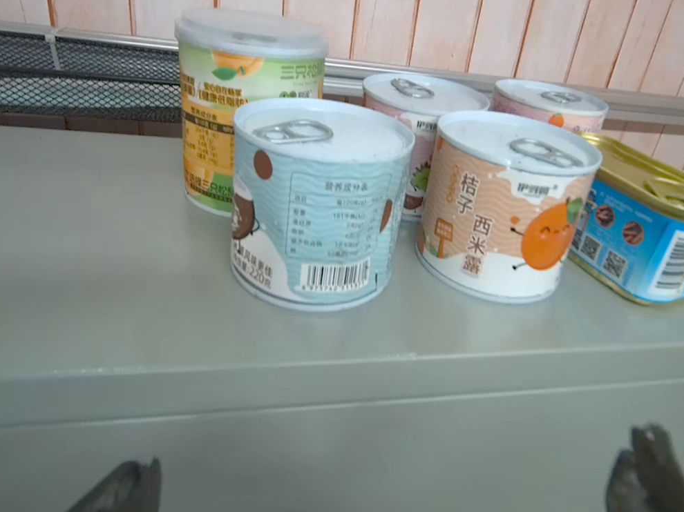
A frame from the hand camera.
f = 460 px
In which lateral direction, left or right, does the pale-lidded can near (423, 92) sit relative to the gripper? right
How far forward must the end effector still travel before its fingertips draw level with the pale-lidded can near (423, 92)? ~0.225 m
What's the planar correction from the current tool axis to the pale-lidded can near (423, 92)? right 0.033 m and up 0.023 m
